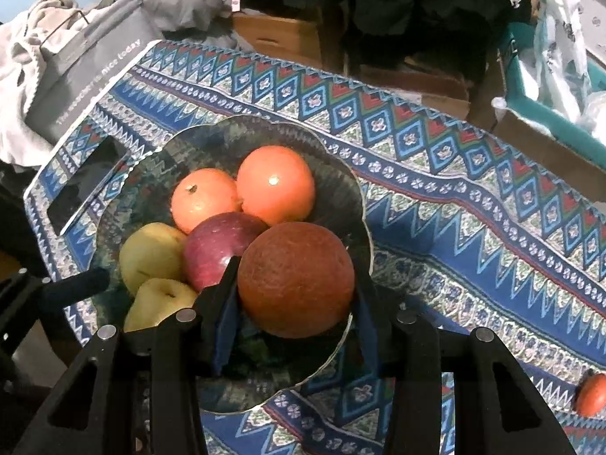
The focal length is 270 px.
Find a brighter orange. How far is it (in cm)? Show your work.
Pixel: (274, 180)
Edge pixels: (238, 191), (313, 178)
Size in pixels = √((313 − 238)² + (191 − 178)²) = 76 px
Actual size ≈ 5.7 cm
Distance from the camera = focal length × actual size ÷ size in pixels = 270 × 5.7 ÷ 76 = 20.2 cm
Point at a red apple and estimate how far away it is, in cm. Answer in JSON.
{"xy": [222, 237], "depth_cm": 16.0}
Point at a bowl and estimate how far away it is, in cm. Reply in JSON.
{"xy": [266, 364], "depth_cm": 17.8}
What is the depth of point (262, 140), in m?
0.244
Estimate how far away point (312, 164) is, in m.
0.211
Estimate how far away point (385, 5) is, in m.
0.359
